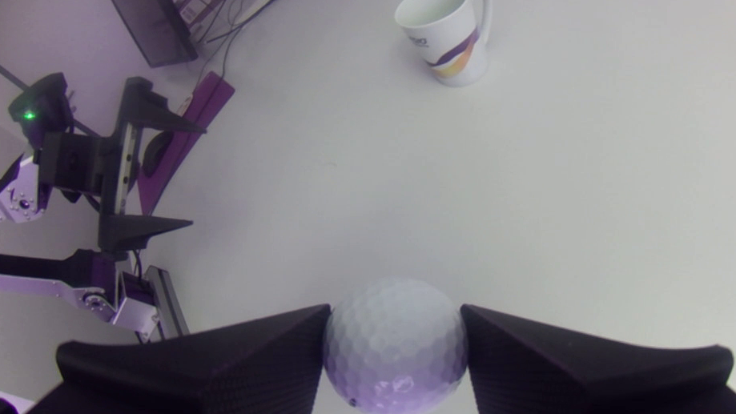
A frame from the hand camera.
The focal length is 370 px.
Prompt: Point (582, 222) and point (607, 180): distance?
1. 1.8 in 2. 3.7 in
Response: 1. 1.8 in

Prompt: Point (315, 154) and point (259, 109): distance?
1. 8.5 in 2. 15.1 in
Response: 1. 8.5 in

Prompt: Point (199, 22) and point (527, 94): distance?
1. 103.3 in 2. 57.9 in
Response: 2. 57.9 in

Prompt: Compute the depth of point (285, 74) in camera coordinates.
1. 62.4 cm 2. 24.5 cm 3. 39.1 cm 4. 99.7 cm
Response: 1. 62.4 cm

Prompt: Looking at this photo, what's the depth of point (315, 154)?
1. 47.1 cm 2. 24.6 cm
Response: 1. 47.1 cm

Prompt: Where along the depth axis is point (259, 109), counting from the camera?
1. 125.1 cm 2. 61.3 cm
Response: 2. 61.3 cm

